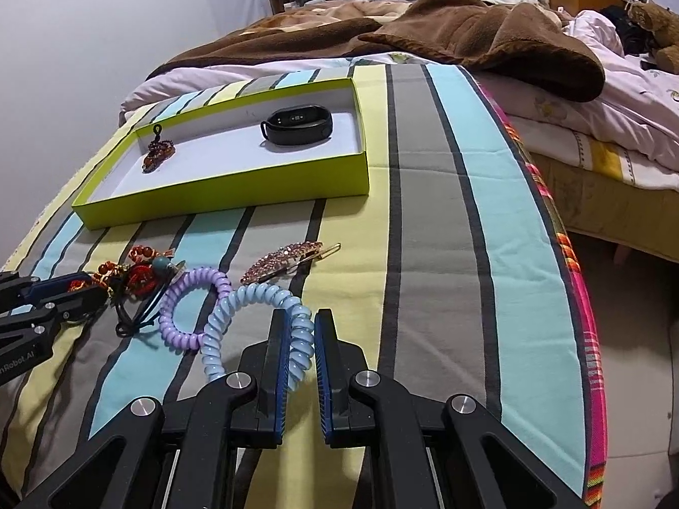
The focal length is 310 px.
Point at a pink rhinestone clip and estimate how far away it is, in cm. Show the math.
Position in the image: (285, 256)
Edges: (241, 278), (323, 243)
Size in pixels = sqrt((323 - 241)**2 + (278 - 243)**2) = 89 px
Physical size ~ 5.3 cm
Distance = focal length * physical size / size in pixels = 310 * 5.3 / 89 = 18.5 cm
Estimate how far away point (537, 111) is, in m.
0.39
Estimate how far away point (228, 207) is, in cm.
23.0
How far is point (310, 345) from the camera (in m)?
0.12
